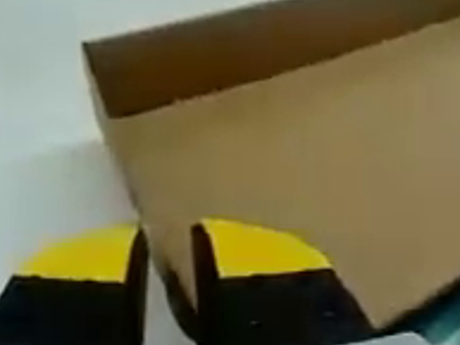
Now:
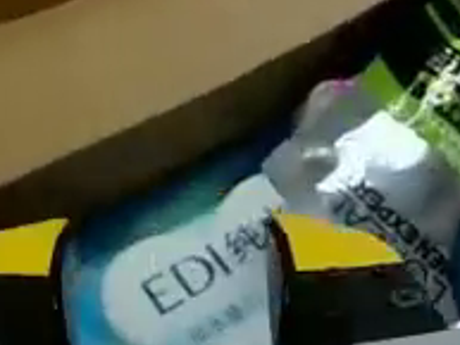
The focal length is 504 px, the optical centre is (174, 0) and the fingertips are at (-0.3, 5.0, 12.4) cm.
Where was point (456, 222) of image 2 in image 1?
out of view
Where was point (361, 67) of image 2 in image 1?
out of view
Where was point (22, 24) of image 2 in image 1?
[240, 100]
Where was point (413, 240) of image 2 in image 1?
out of view
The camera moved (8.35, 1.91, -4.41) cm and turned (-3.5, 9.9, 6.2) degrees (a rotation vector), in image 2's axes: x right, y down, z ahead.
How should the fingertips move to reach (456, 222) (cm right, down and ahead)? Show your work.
Same point in image 1: out of view, so can't triangulate
Estimated depth ≈ 16.5 cm
Right of the camera ≈ 11.3 cm
Down from the camera ≈ 8.9 cm
From the fingertips = (right, down, depth) − fingertips = (11.3, 8.9, 16.5) − (-0.3, 5.0, 12.4) = (11.6, 3.9, 4.1) cm
Between the fingers? no
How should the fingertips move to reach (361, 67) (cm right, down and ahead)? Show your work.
Same point in image 1: out of view, so can't triangulate
Estimated depth ≈ 24.9 cm
Right of the camera ≈ 9.7 cm
Down from the camera ≈ 3.5 cm
From the fingertips = (right, down, depth) − fingertips = (9.7, 3.5, 24.9) − (-0.3, 5.0, 12.4) = (10.0, -1.5, 12.5) cm
Between the fingers? no
